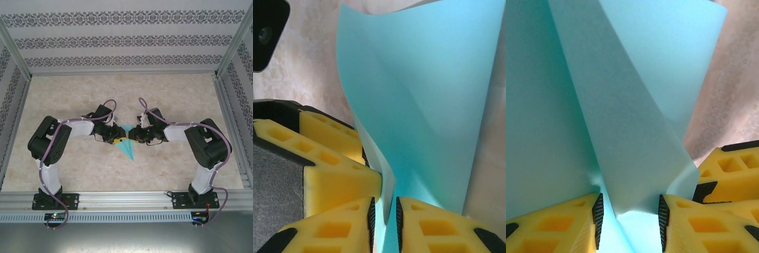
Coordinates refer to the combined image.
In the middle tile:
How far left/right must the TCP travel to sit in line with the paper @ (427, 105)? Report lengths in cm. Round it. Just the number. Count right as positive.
2
